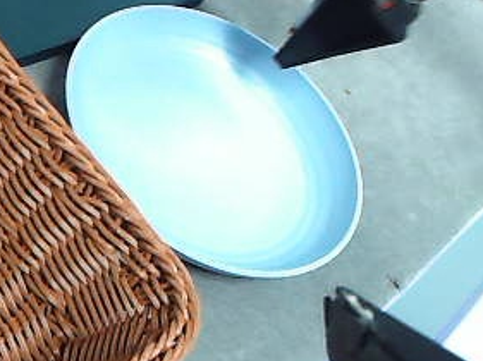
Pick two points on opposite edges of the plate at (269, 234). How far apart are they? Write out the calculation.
Actual size ≈ 20.0 cm
Edge pixels: (116, 12), (322, 263)
Size in pixels = √((322 − 116)² + (263 − 12)²) = 325 px
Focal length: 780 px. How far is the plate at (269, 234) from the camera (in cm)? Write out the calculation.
Distance from the camera = focal length × actual size / size in pixels = 780 × 20.0 / 325 = 48.0 cm
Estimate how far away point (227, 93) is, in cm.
52.8
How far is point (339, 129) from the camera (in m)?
0.52
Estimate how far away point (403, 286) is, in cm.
49.2
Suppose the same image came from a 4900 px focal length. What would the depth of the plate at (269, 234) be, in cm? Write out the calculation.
Distance from the camera = focal length × actual size / size in pixels = 4900 × 20.0 / 325 = 301.5 cm
